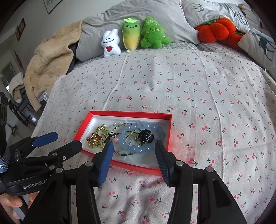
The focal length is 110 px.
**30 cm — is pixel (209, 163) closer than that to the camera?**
Yep.

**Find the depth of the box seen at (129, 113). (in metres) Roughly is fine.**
0.20 m.

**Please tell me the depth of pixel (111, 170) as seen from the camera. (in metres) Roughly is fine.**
0.19 m.

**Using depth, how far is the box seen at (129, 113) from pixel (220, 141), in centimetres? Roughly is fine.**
19 cm.

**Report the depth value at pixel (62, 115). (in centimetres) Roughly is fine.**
35 cm.

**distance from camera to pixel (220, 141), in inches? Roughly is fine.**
6 in.

